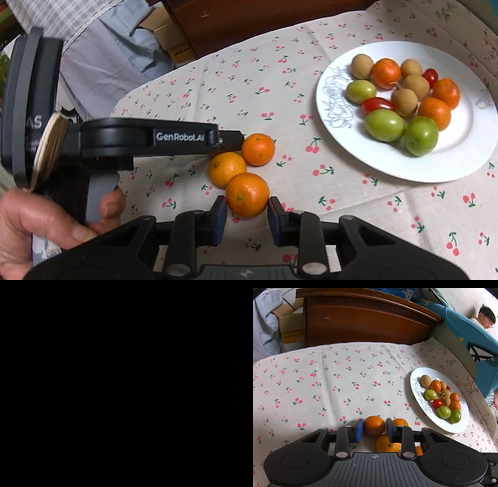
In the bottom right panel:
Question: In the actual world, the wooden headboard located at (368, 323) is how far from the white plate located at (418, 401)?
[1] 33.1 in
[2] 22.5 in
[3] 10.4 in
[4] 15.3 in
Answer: [3]

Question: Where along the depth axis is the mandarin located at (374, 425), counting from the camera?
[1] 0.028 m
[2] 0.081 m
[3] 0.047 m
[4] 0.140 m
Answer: [4]

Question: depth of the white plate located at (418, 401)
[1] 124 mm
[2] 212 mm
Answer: [2]

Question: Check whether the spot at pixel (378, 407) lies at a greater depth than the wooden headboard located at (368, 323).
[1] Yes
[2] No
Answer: [2]

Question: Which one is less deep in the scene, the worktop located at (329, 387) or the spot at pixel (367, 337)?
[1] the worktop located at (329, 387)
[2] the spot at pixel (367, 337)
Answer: [1]

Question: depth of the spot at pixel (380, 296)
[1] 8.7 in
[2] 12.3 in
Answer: [1]

